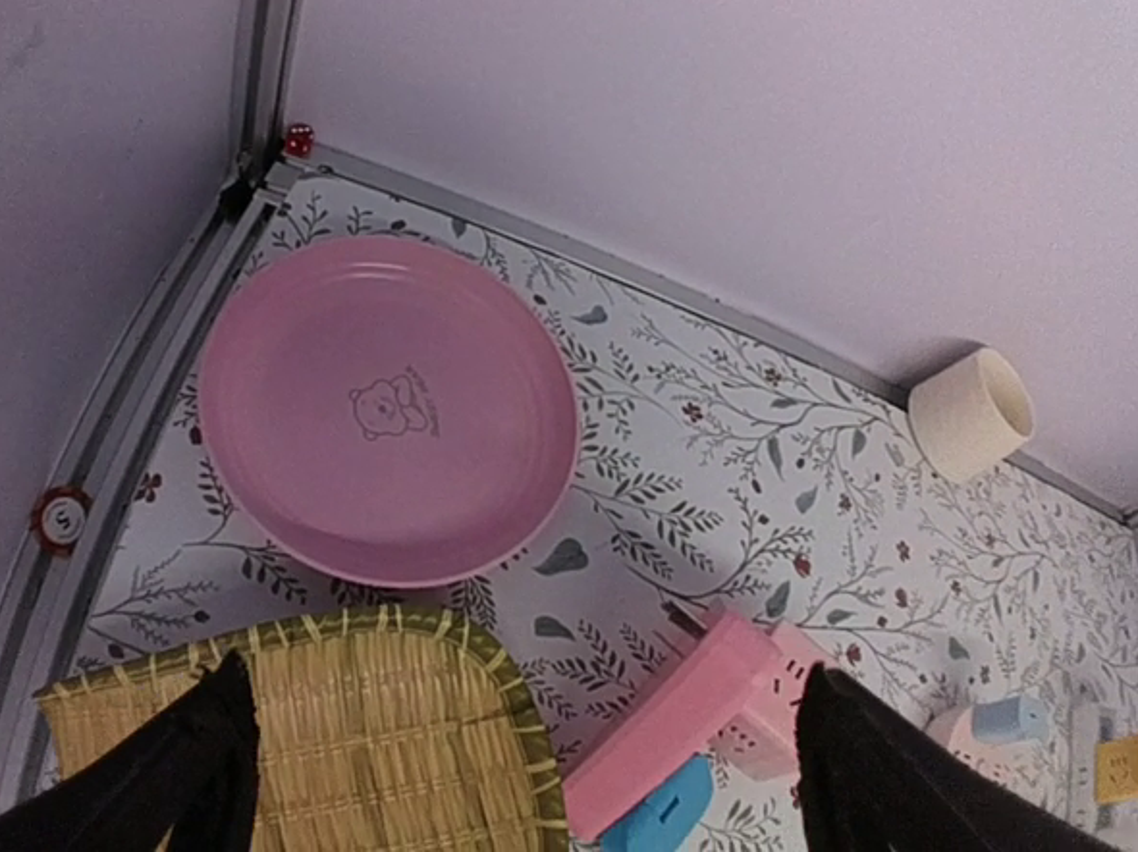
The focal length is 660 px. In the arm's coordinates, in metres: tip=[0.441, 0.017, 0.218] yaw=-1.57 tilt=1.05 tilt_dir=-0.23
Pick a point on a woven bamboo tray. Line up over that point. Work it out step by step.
Woven bamboo tray: at (404, 735)
Going straight down, the gripper lands at: (356, 728)
Error right in the image ≈ 0.021 m
Error up in the image ≈ -0.001 m
Image right, in the arm's axes = (cos(yaw), sin(yaw)) = (cos(-1.57), sin(-1.57)) = (0.001, -1.000)
Image up, in the arm's axes = (-sin(yaw), cos(yaw)) = (1.000, 0.001)
Move = error right × image right + error up × image up = 0.021 × (0.001, -1.000) + (-0.001) × (1.000, 0.001) = (-0.001, -0.021) m
Target = tip + move = (0.441, 0.017) + (-0.001, -0.021) = (0.440, -0.004) m
Length of the move = √((-0.001)² + (-0.021)²) = 0.021 m
Lined up before moving (within 0.02 m)? 0.021 ≥ 0.02, so no
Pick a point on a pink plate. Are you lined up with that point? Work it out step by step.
Pink plate: at (390, 409)
Going straight down, the gripper lands at: (356, 728)
Error right in the image ≈ 0.003 m
Error up in the image ≈ 0.162 m
Image right, in the arm's axes = (cos(yaw), sin(yaw)) = (cos(-1.57), sin(-1.57)) = (0.001, -1.000)
Image up, in the arm's axes = (-sin(yaw), cos(yaw)) = (1.000, 0.001)
Move = error right × image right + error up × image up = 0.003 × (0.001, -1.000) + 0.162 × (1.000, 0.001) = (0.162, -0.003) m
Target = tip + move = (0.441, 0.017) + (0.162, -0.003) = (0.603, 0.014) m
Length of the move = √(0.162² + (-0.003)²) = 0.162 m
Lined up (within 0.02 m)? 0.162 ≥ 0.02, so no
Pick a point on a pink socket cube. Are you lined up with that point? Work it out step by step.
Pink socket cube: at (758, 737)
Going straight down, the gripper lands at: (356, 728)
Error right in the image ≈ 0.182 m
Error up in the image ≈ -0.007 m
Image right, in the arm's axes = (cos(yaw), sin(yaw)) = (cos(-1.57), sin(-1.57)) = (0.001, -1.000)
Image up, in the arm's axes = (-sin(yaw), cos(yaw)) = (1.000, 0.001)
Move = error right × image right + error up × image up = 0.182 × (0.001, -1.000) + (-0.007) × (1.000, 0.001) = (-0.007, -0.182) m
Target = tip + move = (0.441, 0.017) + (-0.007, -0.182) = (0.434, -0.165) m
Length of the move = √((-0.007)² + (-0.182)²) = 0.182 m
Lined up (within 0.02 m)? 0.182 ≥ 0.02, so no
